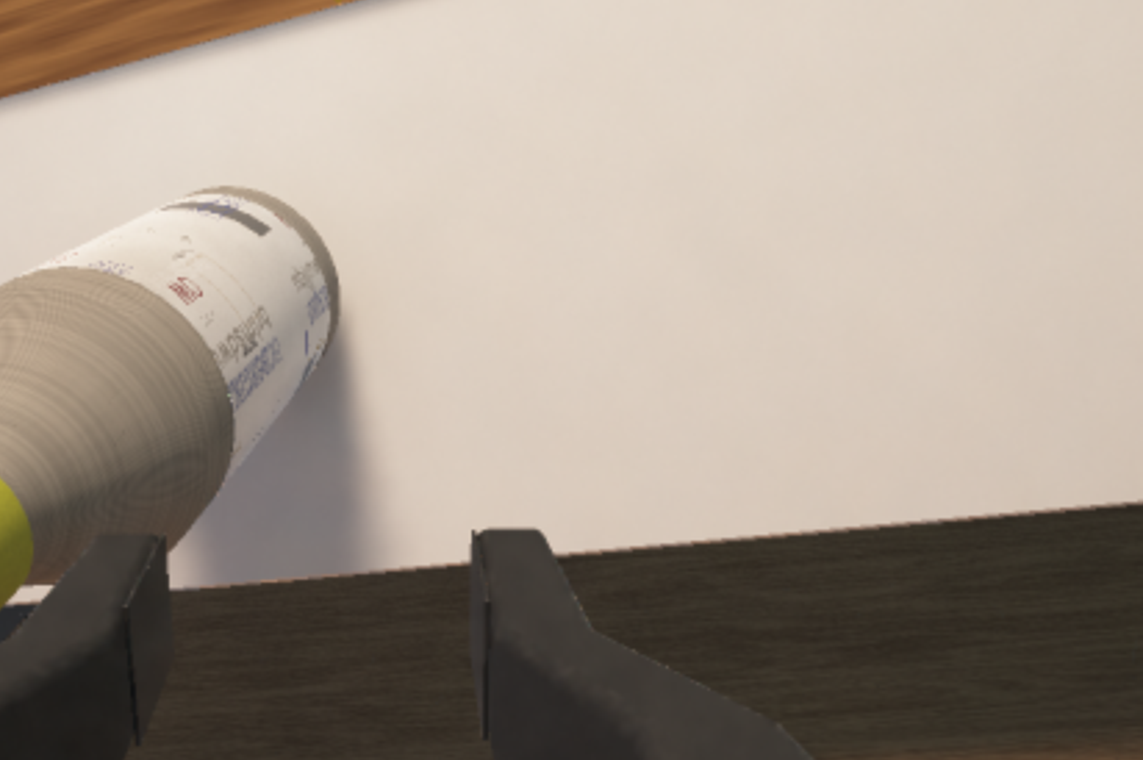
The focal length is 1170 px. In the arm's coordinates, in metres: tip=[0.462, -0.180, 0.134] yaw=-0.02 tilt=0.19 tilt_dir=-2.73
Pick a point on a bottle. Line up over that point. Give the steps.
Bottle: pixel (79, 411)
Spot straight below the gripper: (471, 276)
Offset right in the picture ≈ -0.053 m
Offset up in the picture ≈ 0.007 m (as if seen from straight overhead; perspective puts the point's pixel below the landing spot)
Picture right, in the arm's axes = (cos(yaw), sin(yaw)) = (cos(-0.02), sin(-0.02)) = (1.000, -0.020)
Picture up, in the arm's axes = (-sin(yaw), cos(yaw)) = (0.020, 1.000)
Move = offset right × picture right + offset up × picture up = -0.053 × (1.000, -0.020) + 0.007 × (0.020, 1.000) = (-0.053, 0.008) m
New position = tip + move = (0.462, -0.180) + (-0.053, 0.008) = (0.409, -0.172) m
Length of the move = √((-0.053)² + 0.008²) = 0.054 m
Lined up before the move (within 0.02 m)? 0.054 ≥ 0.02, so no
